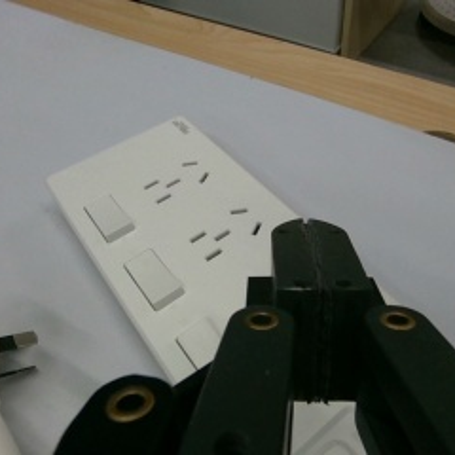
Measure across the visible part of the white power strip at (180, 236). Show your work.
Physical size ≈ 8.3 cm
Endpoints: (109, 283), (260, 185)
Apparent size = sqrt((260 - 109)^2 + (283 - 185)^2) = 180 px
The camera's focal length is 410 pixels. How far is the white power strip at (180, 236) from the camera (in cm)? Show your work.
Distance = focal length * physical size / apparent size = 410 * 8.3 / 180 = 18.9 cm
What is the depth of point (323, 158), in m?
0.255
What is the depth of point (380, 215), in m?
0.225
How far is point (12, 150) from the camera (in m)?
0.268
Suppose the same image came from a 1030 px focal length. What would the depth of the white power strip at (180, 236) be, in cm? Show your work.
Distance = focal length * physical size / apparent size = 1030 * 8.3 / 180 = 47.5 cm
